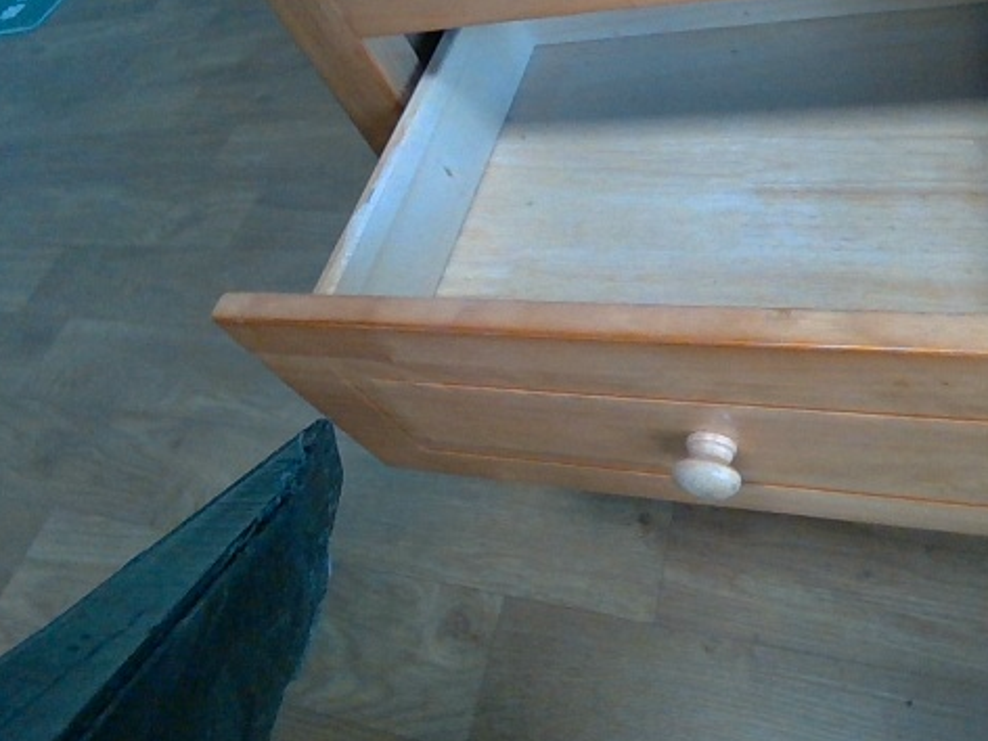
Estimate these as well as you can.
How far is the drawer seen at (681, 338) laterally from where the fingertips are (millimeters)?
17 mm to the right.
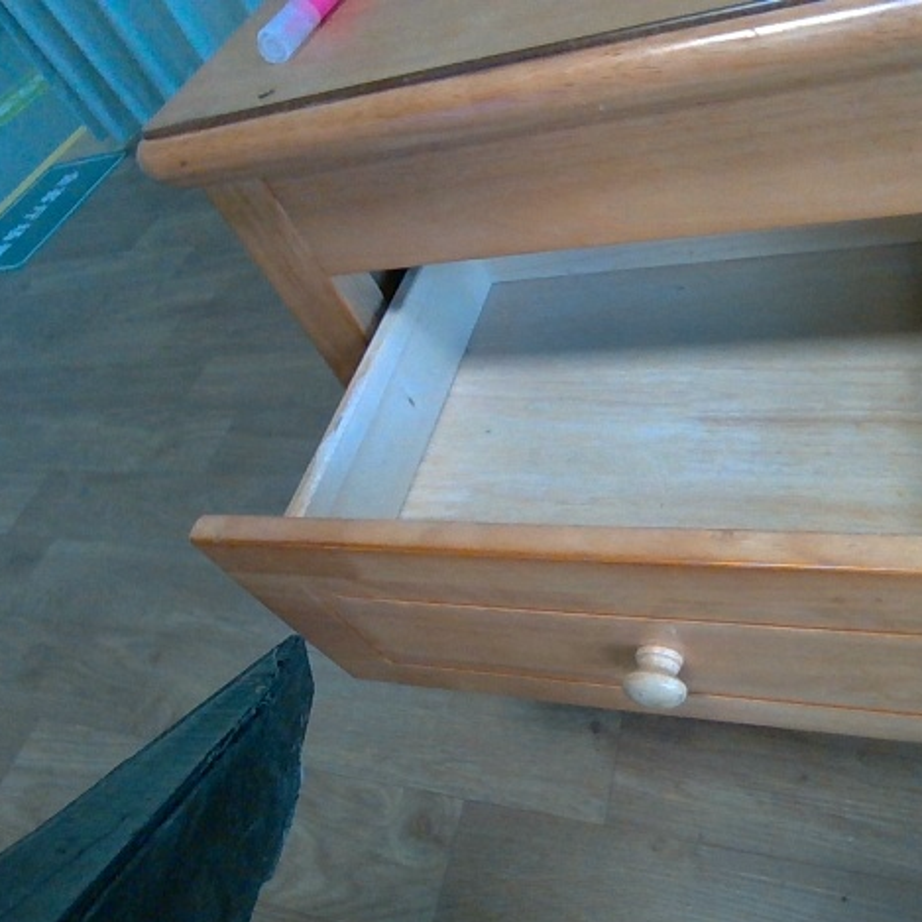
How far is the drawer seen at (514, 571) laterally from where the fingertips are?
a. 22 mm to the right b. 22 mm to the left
b
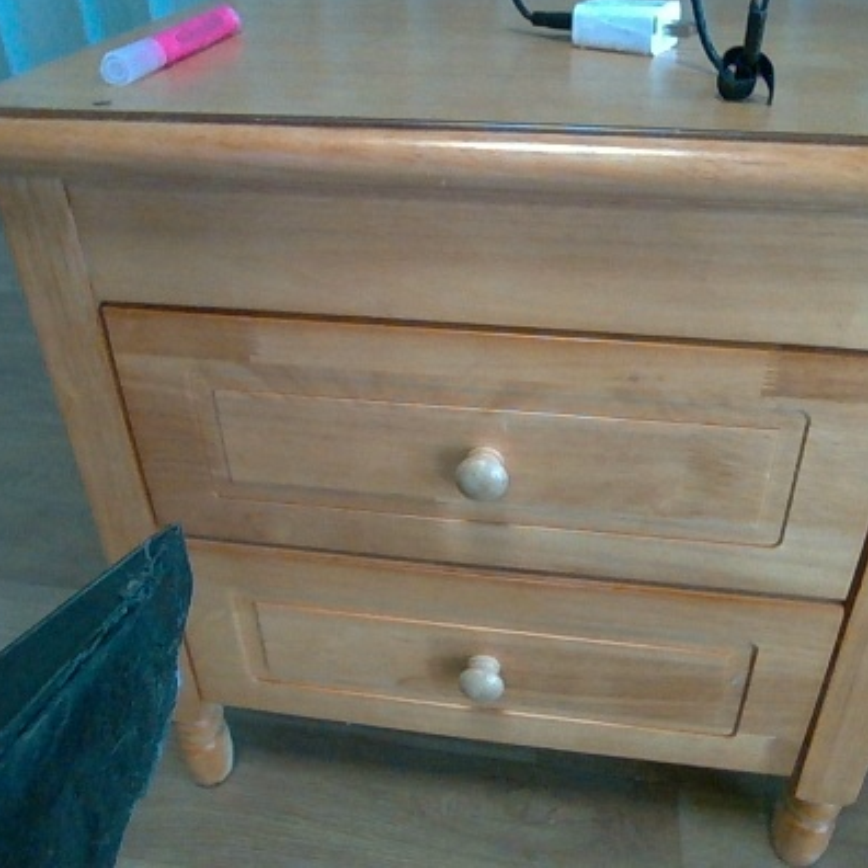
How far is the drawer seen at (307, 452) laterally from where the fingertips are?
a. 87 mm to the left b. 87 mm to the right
a
